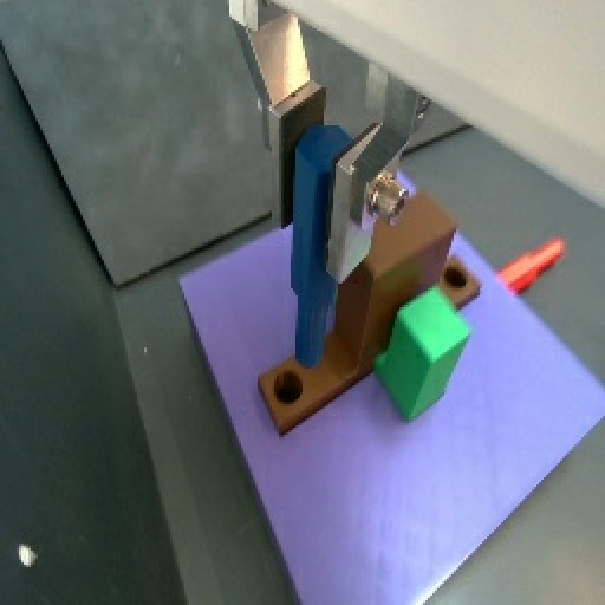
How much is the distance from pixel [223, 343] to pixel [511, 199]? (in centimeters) about 37.2 centimeters
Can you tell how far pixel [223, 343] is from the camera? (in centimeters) about 26.8 centimeters
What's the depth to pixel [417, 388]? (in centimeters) about 21.8 centimeters
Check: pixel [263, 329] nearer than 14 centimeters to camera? no
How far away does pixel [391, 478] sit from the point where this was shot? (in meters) about 0.220 meters
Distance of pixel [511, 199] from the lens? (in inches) about 17.2 inches
